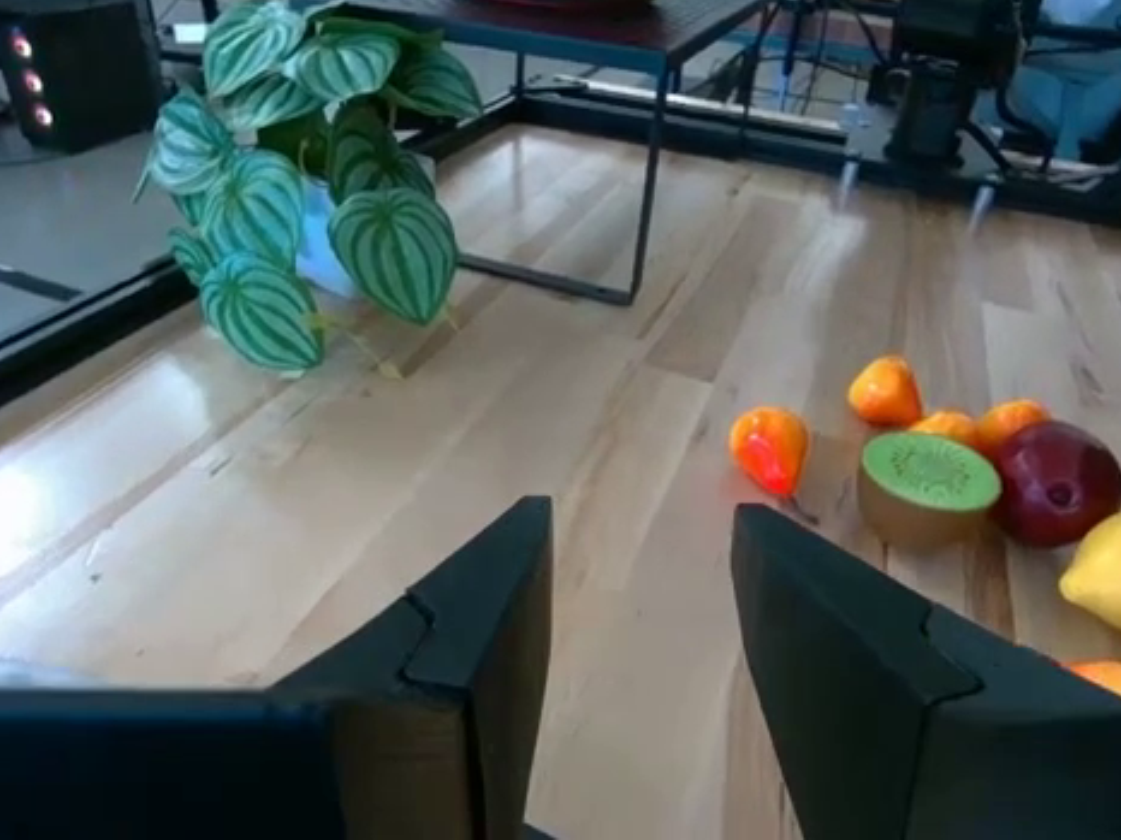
### Sliding the cut kiwi away from the plant? Push it left or right, as the camera sees it?
right

### A tray lid slides in from the camera's right side. Which is hidden last: the plant or the cut kiwi?
the plant

### If a scanner read this picture from top to bottom, which of the plant or the cut kiwi would get scanned first?
the plant

